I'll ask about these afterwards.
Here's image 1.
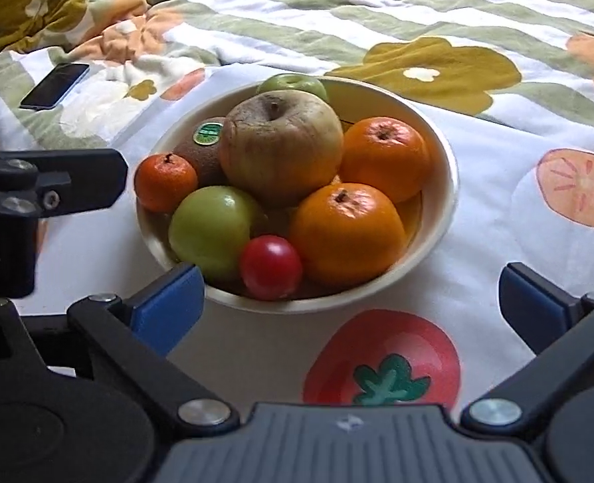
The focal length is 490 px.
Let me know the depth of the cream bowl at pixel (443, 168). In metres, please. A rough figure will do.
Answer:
Around 0.29 meters.
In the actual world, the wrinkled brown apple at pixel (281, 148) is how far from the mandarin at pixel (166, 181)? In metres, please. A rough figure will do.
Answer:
roughly 0.07 meters
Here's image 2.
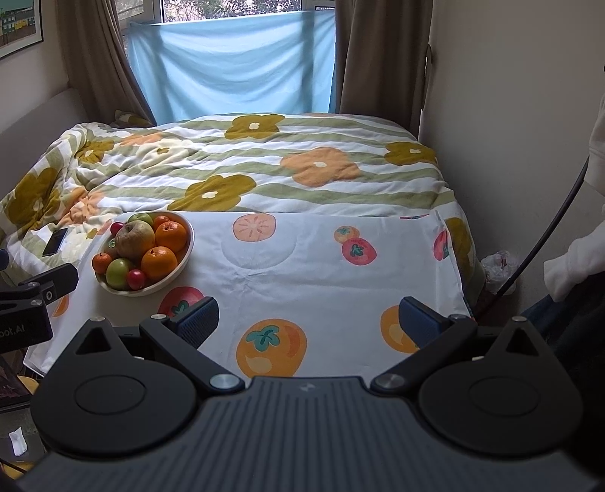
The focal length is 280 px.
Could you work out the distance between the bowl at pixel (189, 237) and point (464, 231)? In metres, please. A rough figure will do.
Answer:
Around 0.73 meters, point to point.
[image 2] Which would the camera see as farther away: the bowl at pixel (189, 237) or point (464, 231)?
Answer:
Point (464, 231) is further away.
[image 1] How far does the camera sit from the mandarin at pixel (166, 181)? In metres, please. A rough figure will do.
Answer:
About 0.28 meters.
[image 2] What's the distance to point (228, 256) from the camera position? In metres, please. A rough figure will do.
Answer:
Close to 0.47 meters.
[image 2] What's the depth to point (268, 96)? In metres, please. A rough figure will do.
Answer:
Close to 1.58 meters.
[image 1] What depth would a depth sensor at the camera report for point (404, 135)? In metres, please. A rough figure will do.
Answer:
That's 0.29 meters.
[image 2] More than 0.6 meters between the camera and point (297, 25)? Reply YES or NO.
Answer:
YES
